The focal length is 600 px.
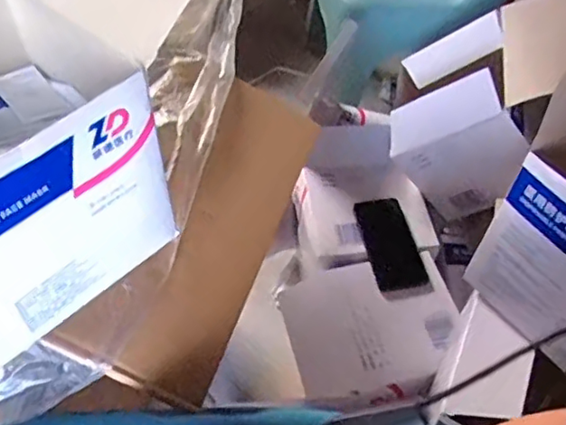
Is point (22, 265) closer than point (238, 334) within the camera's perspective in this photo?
Yes

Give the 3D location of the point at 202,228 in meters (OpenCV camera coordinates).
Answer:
(-0.084, 0.016, 0.628)

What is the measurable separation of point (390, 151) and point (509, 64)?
1.353ft

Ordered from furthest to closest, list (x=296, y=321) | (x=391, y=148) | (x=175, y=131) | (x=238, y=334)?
(x=238, y=334) > (x=391, y=148) > (x=296, y=321) > (x=175, y=131)

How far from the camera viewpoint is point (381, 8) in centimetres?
132.3

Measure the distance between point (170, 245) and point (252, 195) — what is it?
0.469 ft

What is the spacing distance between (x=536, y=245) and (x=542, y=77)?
2.365 ft

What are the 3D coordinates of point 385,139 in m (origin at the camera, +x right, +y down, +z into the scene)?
(0.170, -0.121, 0.999)

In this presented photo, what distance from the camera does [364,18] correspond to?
54.01 inches

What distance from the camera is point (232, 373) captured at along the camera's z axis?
1.102 meters

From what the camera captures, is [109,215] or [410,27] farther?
[410,27]

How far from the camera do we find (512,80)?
1.253m

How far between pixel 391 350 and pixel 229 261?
31.1 cm

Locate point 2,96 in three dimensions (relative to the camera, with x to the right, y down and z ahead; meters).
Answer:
(-0.244, -0.101, 0.523)

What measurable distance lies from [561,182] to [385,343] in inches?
15.13

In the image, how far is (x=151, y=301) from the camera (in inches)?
21.96

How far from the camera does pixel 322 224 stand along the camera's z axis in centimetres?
97.6

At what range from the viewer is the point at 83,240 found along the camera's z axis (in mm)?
456

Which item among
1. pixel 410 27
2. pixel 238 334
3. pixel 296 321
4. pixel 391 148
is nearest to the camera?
pixel 296 321

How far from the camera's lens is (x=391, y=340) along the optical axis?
842 millimetres

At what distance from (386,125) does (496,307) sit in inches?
16.81

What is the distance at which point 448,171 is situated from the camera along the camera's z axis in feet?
3.235

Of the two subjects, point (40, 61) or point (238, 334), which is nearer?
point (40, 61)
